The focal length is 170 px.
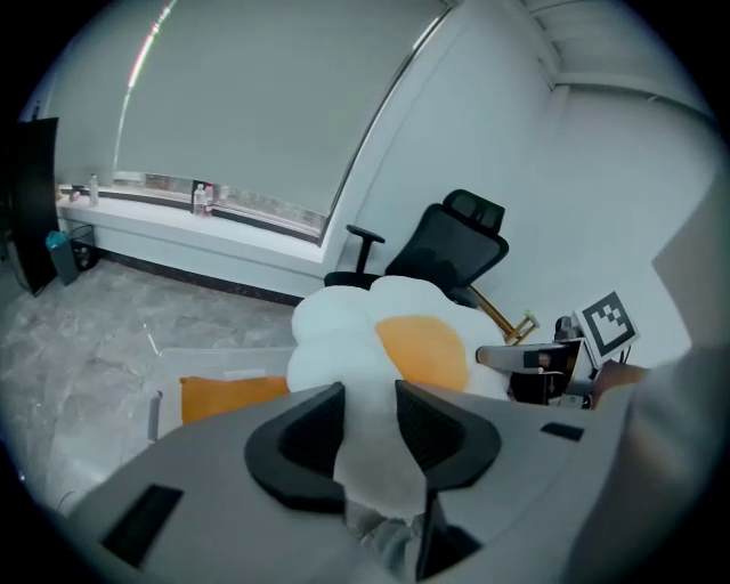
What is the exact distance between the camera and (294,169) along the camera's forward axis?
768 millimetres

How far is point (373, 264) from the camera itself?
1.053 meters

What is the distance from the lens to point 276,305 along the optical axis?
3.438 ft

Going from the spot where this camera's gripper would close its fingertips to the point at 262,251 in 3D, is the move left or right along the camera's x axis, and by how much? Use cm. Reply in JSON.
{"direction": "left", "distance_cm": 57.7}

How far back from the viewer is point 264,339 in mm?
824

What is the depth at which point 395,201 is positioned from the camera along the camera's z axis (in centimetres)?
85.8

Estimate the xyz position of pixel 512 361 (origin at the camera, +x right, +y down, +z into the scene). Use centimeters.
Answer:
(16.3, 7.5, 15.1)

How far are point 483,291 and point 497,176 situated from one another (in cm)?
79.9

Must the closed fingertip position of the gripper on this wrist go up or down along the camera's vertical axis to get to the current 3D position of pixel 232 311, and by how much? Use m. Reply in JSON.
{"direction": "down", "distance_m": 0.050}

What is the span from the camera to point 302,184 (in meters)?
0.829

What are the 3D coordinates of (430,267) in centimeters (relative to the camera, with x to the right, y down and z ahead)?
(34.1, -14.3, 88.4)

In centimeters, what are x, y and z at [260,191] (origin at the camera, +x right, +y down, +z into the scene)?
(-58.9, -57.3, 78.1)

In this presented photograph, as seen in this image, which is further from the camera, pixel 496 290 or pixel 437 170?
pixel 496 290

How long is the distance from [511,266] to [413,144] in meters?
0.944

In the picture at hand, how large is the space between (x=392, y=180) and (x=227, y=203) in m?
1.120

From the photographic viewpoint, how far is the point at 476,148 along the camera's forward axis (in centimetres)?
72.9

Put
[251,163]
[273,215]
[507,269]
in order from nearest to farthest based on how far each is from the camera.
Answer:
[251,163]
[507,269]
[273,215]

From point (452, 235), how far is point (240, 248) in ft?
3.772

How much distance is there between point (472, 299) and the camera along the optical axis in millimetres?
457

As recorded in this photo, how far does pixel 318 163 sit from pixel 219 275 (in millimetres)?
864

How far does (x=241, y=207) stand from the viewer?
973 mm

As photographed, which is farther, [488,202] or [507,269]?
[507,269]

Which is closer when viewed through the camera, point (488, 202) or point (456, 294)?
point (456, 294)

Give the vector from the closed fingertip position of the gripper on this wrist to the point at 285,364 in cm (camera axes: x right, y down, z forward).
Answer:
(-40.2, 28.9, 64.6)

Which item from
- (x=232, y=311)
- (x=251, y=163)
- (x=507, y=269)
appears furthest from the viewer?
(x=507, y=269)

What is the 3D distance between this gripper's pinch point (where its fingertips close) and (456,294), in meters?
0.422

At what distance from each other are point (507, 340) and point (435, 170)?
0.933 m
